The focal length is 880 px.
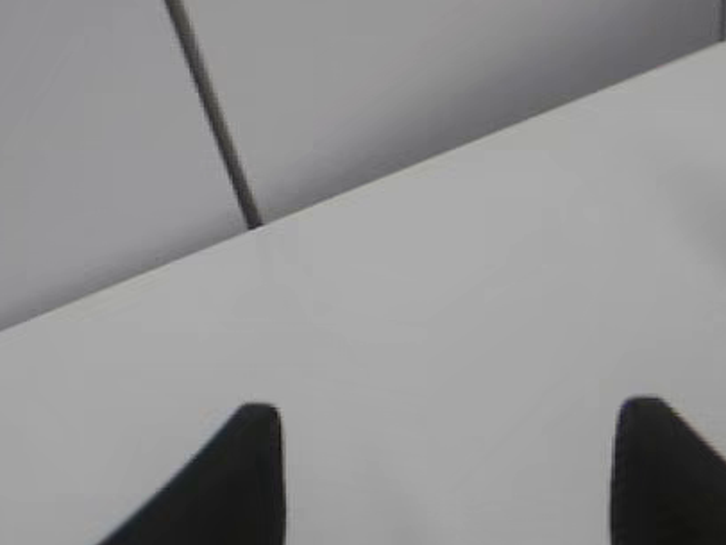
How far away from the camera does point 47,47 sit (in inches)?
16.55

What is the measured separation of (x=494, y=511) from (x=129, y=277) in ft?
0.904

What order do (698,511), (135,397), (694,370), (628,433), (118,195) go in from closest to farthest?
(698,511) < (628,433) < (694,370) < (135,397) < (118,195)

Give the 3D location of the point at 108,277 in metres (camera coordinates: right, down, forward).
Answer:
(-0.140, 0.002, 0.501)

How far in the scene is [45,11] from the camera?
41.1 centimetres

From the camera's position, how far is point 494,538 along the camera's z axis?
30.1 cm

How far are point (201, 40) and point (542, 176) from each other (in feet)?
0.619

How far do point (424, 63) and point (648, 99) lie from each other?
13.1 cm

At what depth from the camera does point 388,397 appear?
14.23 inches

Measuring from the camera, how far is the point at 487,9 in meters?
0.509

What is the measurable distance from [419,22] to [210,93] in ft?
0.412

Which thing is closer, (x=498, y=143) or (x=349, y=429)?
(x=349, y=429)

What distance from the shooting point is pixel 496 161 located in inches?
18.56

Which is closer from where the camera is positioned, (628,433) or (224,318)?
(628,433)

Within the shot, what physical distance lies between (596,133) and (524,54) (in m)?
0.097

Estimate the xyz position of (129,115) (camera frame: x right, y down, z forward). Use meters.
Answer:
(-0.118, -0.080, 0.454)

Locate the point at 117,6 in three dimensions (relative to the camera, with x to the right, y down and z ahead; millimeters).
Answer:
(-116, -127, 421)

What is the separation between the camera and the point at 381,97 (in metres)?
0.512

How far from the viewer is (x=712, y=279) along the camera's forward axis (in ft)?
1.197

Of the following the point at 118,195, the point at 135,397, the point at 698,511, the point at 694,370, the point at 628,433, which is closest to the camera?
the point at 698,511

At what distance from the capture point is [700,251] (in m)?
0.380

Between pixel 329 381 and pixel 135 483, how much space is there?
0.085 meters

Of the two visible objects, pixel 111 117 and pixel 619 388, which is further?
pixel 111 117
